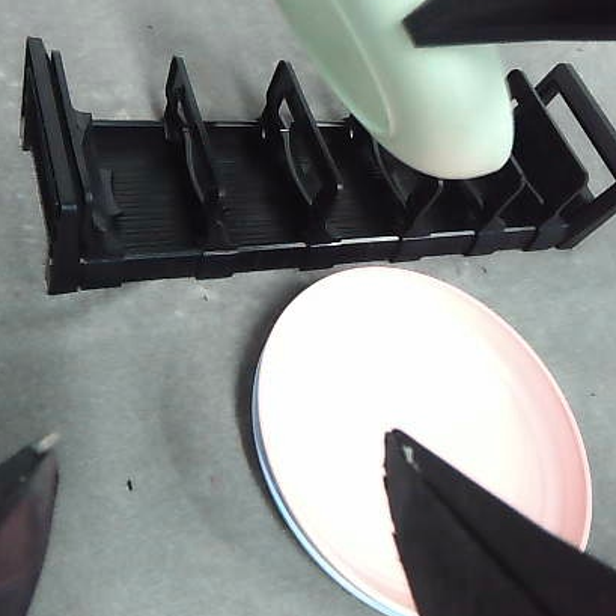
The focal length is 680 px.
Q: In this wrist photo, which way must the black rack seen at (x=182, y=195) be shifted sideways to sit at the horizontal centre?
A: right
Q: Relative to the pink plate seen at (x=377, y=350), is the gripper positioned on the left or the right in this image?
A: left
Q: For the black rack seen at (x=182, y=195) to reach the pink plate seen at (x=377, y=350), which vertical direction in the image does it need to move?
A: down
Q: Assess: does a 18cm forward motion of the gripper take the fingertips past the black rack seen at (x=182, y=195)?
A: No.
